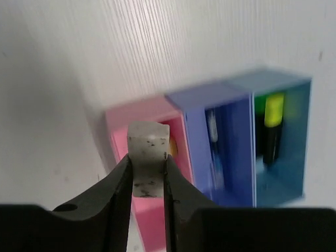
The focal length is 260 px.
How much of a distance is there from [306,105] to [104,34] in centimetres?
23.8

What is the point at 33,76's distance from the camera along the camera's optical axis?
267 mm

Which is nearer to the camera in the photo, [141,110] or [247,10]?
[141,110]

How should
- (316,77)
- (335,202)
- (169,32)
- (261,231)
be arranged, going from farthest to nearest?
(335,202) > (316,77) > (169,32) > (261,231)

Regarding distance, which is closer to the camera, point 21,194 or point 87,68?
point 87,68

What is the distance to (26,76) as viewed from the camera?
10.45 inches

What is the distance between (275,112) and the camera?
32.6 cm

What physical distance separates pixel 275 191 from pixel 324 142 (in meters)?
0.136

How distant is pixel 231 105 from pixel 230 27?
9.3 cm

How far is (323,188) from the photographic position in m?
0.461

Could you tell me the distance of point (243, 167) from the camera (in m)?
0.322

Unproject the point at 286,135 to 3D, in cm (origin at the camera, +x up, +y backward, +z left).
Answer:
(-1.2, -34.2, -15.6)

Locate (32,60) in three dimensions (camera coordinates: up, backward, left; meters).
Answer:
(0.068, -0.262, 0.140)

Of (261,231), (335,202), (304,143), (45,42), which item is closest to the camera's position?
(261,231)

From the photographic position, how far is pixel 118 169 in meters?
0.115

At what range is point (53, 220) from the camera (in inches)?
1.27

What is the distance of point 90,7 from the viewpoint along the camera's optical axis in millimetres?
260

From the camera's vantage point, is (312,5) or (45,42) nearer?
(45,42)

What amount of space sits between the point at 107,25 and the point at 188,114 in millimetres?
141

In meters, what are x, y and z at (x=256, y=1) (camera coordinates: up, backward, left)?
(0.147, -0.307, -0.104)

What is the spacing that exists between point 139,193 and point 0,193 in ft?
0.805

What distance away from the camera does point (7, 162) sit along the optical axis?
0.291 metres

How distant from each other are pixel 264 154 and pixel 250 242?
356mm
